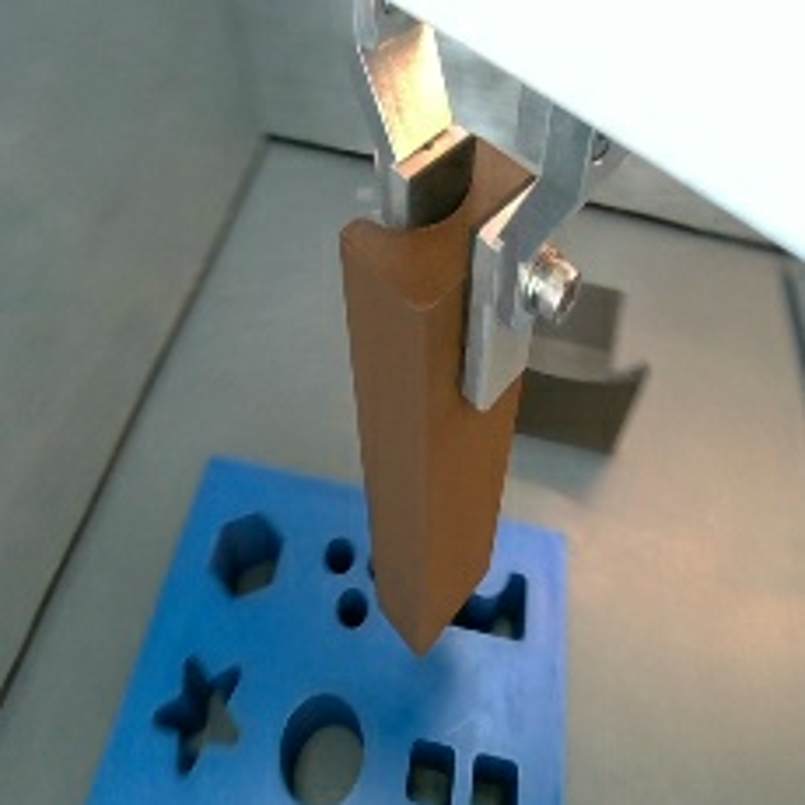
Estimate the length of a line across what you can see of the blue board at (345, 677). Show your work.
Real size ≈ 23.3 cm
Edges: (134, 677), (565, 677)
Size in the image = 565 - 134 = 431 px
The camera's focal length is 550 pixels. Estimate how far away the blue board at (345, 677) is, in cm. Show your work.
Depth = focal length · real size / size in the image = 550 · 23.3 / 431 = 29.7 cm
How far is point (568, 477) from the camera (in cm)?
42.0
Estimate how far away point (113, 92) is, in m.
0.37
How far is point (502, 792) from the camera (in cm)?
31.0
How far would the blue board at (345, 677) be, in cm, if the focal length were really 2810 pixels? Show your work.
Depth = focal length · real size / size in the image = 2810 · 23.3 / 431 = 151.9 cm
